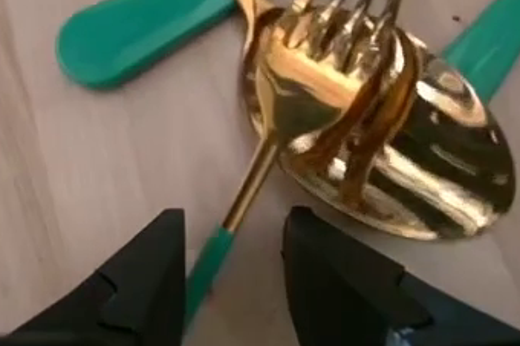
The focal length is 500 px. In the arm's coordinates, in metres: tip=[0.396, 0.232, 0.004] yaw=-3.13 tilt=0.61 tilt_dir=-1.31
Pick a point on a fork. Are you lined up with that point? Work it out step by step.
Fork: at (347, 23)
Spot straight below the gripper: (242, 227)
Offset right in the picture ≈ 0.024 m
Offset up in the picture ≈ 0.043 m
Picture right, in the arm's axes = (cos(yaw), sin(yaw)) = (cos(-3.13), sin(-3.13)) = (-1.000, -0.012)
Picture up, in the arm's axes = (-sin(yaw), cos(yaw)) = (0.012, -1.000)
Move = offset right × picture right + offset up × picture up = 0.024 × (-1.000, -0.012) + 0.043 × (0.012, -1.000) = (-0.023, -0.043) m
Target = tip + move = (0.396, 0.232) + (-0.023, -0.043) = (0.373, 0.189) m
Distance to move = √((-0.023)² + (-0.043)²) = 0.049 m
Lined up (within 0.02 m)? 0.049 ≥ 0.02, so no
